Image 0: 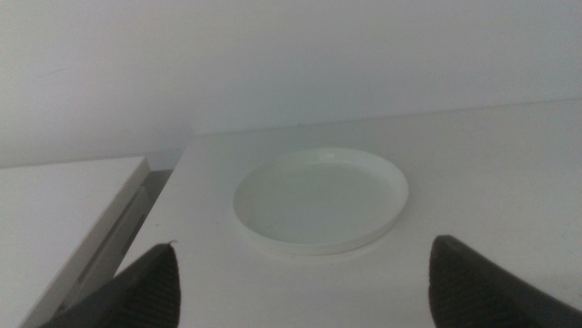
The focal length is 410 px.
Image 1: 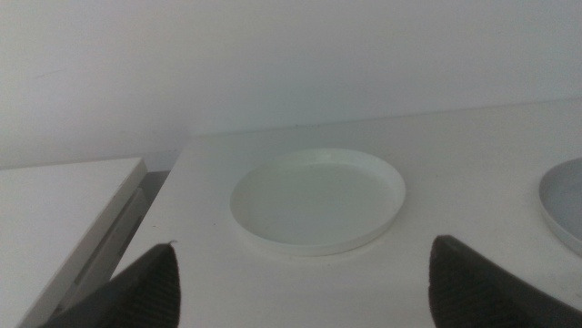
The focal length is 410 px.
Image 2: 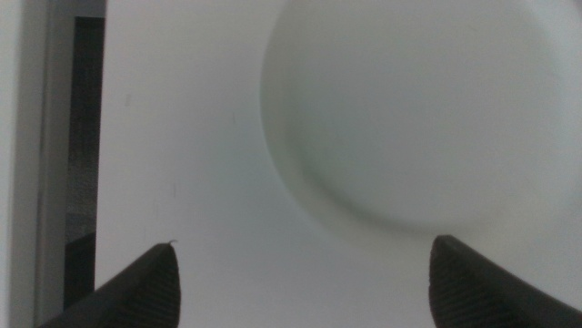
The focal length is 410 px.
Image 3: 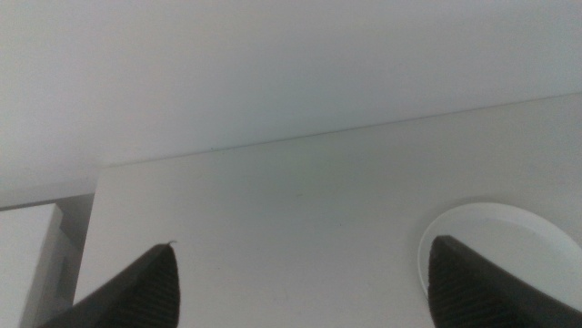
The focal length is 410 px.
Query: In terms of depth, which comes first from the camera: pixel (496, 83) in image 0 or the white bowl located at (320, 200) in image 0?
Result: Pixel (496, 83) in image 0 and the white bowl located at (320, 200) in image 0 differ in depth, and the closer of them is the white bowl located at (320, 200) in image 0.
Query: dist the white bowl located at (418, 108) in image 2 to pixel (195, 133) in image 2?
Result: The white bowl located at (418, 108) in image 2 and pixel (195, 133) in image 2 are 13.6 cm apart.
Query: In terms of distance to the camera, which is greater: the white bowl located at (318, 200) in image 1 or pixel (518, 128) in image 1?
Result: Of the white bowl located at (318, 200) in image 1 and pixel (518, 128) in image 1, the one sitting further away is pixel (518, 128) in image 1.
